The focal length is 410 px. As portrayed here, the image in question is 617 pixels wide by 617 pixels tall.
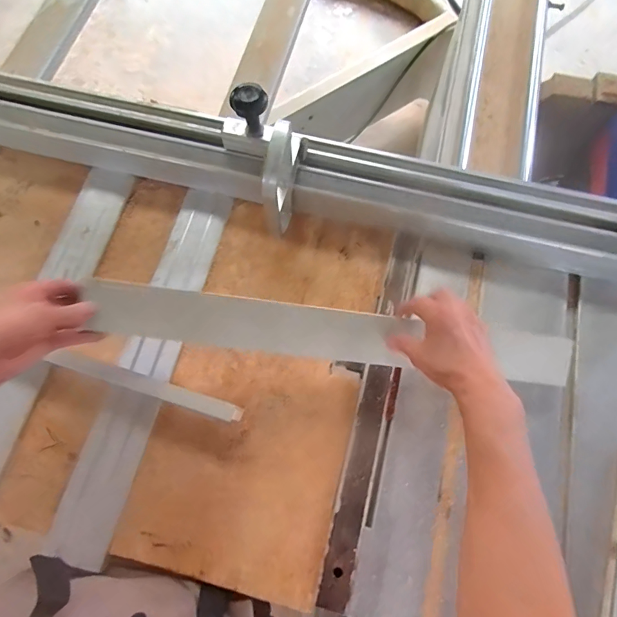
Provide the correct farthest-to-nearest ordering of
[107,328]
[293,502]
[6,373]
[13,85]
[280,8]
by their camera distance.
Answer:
[280,8] → [13,85] → [293,502] → [107,328] → [6,373]

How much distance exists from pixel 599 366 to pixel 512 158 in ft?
1.541

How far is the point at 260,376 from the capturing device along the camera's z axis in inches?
23.04

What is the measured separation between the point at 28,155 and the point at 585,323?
0.944 m

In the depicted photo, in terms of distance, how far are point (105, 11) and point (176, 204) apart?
182.5cm

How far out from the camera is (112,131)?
63.3 cm

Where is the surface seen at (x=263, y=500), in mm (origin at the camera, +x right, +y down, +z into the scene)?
(-58, 247, 527)

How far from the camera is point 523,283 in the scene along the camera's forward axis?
614mm

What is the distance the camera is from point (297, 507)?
52.2cm

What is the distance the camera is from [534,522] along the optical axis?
310 millimetres

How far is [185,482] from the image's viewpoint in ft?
1.769

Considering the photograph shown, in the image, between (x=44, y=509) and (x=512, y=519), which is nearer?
(x=512, y=519)

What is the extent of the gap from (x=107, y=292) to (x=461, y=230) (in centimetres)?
47.8

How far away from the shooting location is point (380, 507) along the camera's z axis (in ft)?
1.708

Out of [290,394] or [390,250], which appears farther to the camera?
[390,250]

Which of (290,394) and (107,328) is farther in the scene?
(290,394)

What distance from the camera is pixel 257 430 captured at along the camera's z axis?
56.2 cm

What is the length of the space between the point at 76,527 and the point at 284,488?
266 millimetres

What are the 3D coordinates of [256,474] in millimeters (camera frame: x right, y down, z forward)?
(-69, 219, 539)

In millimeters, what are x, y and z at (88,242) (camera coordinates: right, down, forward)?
(-349, -105, 650)

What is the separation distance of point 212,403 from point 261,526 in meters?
0.171

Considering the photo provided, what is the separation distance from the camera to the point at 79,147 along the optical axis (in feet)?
2.219

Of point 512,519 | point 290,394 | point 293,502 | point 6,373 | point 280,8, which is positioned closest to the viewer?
point 512,519
